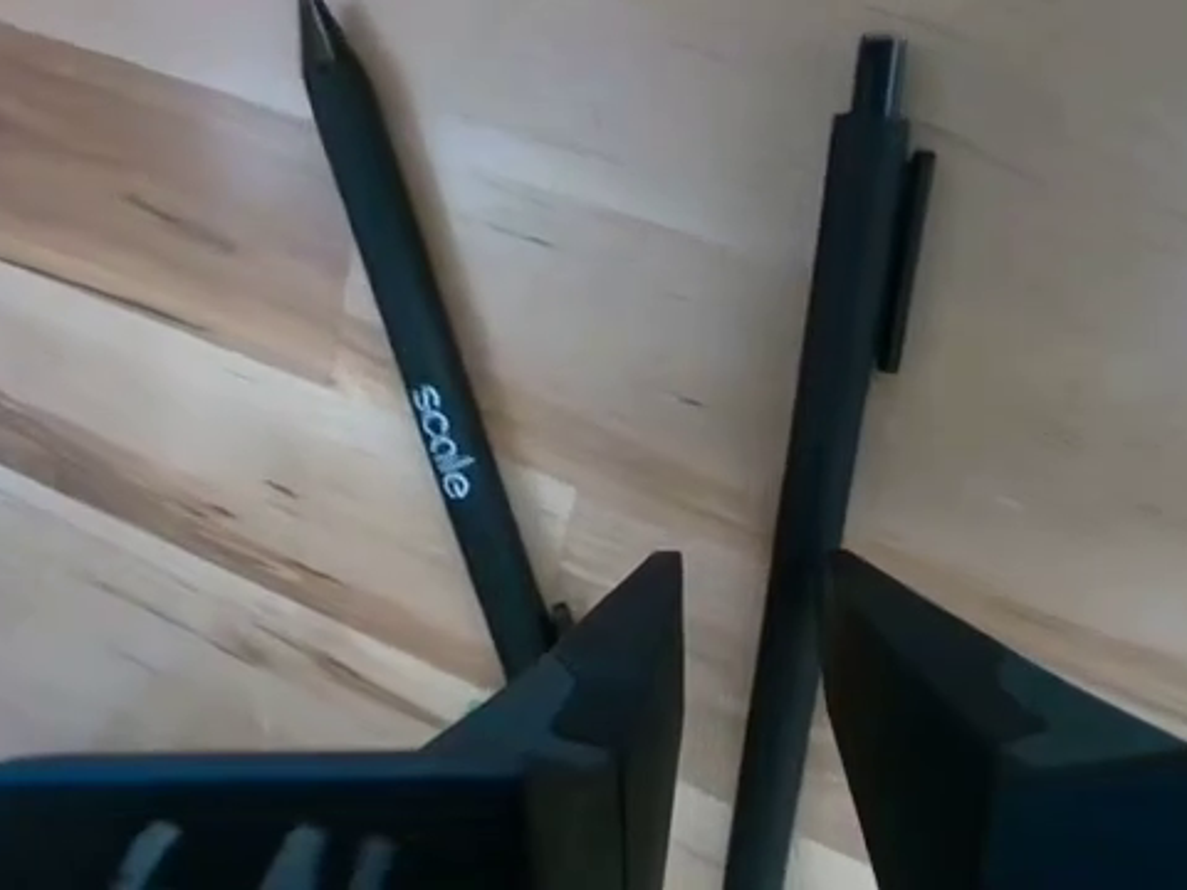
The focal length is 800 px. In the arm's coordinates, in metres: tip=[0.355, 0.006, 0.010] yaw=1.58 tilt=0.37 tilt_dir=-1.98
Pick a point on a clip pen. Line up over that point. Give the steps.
Clip pen: at (834, 372)
Where the gripper would land: (780, 552)
Gap right in the image ≈ 0.007 m
Gap up in the image ≈ 0.027 m
Image right, in the arm's axes = (cos(yaw), sin(yaw)) = (cos(1.58), sin(1.58)) = (-0.009, 1.000)
Image up, in the arm's axes = (-sin(yaw), cos(yaw)) = (-1.000, -0.009)
Move = gap right · image right + gap up · image up = 0.007 · (-0.009, 1.000) + 0.027 · (-1.000, -0.009) = (-0.027, 0.007) m
Target = tip + move = (0.355, 0.006) + (-0.027, 0.007) = (0.328, 0.013) m
Distance to move = √((-0.027)² + 0.007²) = 0.028 m
Lined up before the move (within 0.02 m)? 0.028 ≥ 0.02, so no
